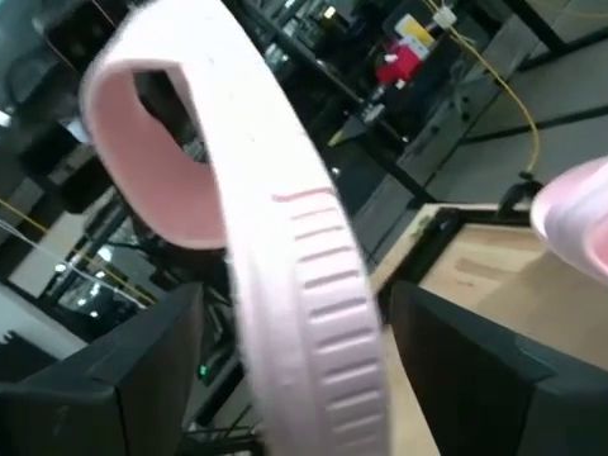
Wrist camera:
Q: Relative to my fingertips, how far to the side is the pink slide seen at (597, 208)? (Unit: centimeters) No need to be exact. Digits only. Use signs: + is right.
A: 18
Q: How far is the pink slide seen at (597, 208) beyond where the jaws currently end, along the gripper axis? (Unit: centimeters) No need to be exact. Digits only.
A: 13
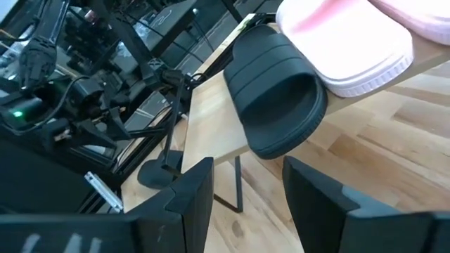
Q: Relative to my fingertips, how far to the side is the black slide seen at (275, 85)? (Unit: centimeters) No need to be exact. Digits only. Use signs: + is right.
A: 4
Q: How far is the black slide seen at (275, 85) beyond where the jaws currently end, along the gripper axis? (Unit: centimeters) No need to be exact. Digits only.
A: 13
